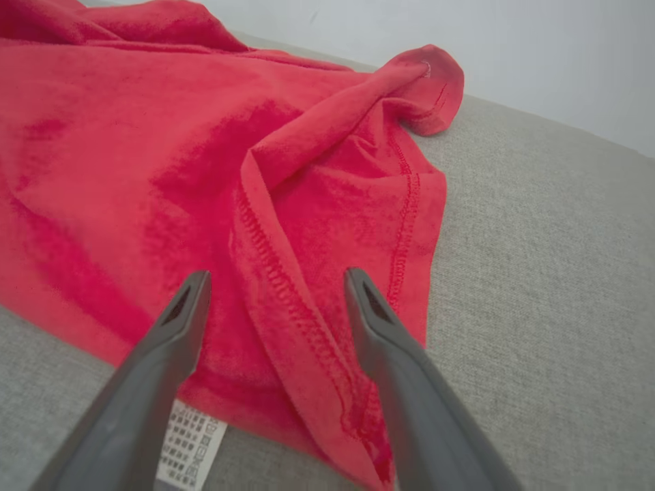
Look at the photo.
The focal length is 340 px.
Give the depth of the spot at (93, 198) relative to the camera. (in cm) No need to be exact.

Its depth is about 13 centimetres.

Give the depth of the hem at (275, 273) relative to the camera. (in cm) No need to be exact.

Its depth is about 12 centimetres.

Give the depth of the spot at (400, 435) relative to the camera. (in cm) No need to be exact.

Its depth is about 7 centimetres.

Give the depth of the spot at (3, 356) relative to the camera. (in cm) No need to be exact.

Its depth is about 10 centimetres.

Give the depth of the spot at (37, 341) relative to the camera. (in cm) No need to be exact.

Its depth is about 10 centimetres.

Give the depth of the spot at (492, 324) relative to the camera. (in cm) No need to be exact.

Its depth is about 15 centimetres.

